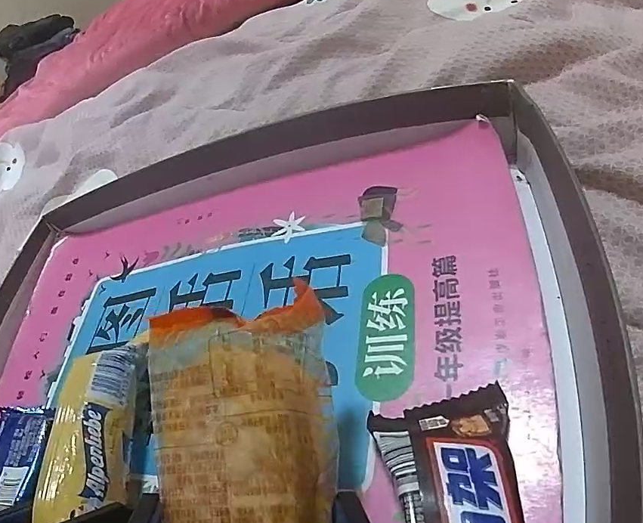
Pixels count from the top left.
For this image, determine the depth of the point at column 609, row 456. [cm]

around 10 cm

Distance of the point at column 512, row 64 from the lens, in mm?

around 224 mm

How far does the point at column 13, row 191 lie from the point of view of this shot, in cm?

around 43 cm

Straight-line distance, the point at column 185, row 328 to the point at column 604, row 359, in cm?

around 11 cm

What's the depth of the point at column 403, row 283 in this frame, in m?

around 0.17 m

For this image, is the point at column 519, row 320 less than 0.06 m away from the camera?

no

